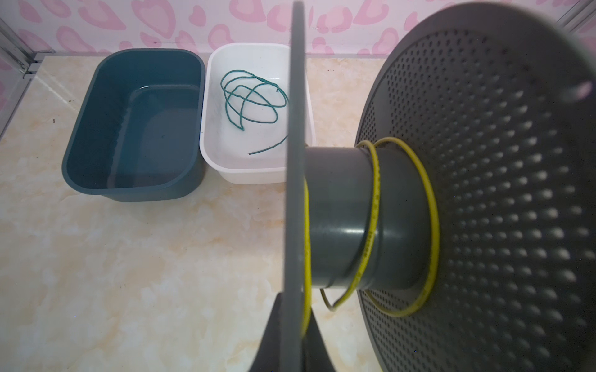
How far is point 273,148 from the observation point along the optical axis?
1.197 feet

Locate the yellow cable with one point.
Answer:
(374,199)

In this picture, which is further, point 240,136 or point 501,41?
point 240,136

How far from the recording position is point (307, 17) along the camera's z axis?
0.437 metres

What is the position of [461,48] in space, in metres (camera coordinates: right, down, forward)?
(0.065, -0.049, 0.079)

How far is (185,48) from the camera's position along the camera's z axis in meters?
0.463

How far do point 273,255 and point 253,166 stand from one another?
0.454 feet

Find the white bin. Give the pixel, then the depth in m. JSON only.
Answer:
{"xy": [258, 175], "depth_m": 0.295}

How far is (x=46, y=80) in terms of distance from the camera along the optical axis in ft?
1.291

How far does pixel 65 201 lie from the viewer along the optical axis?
0.309 meters

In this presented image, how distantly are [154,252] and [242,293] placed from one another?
13.6 centimetres

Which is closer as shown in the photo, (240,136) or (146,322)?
(146,322)

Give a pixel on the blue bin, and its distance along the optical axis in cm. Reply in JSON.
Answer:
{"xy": [135, 123], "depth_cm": 36.6}

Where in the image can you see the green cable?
(252, 96)

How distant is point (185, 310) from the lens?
267 mm

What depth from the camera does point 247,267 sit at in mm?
293

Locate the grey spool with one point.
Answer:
(339, 219)

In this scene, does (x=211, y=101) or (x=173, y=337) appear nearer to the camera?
(x=173, y=337)

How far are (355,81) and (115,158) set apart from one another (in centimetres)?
46.7

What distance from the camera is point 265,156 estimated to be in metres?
0.358

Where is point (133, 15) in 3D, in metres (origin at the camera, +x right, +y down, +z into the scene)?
(-0.303, -0.309, 0.404)

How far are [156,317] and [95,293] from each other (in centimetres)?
8.6
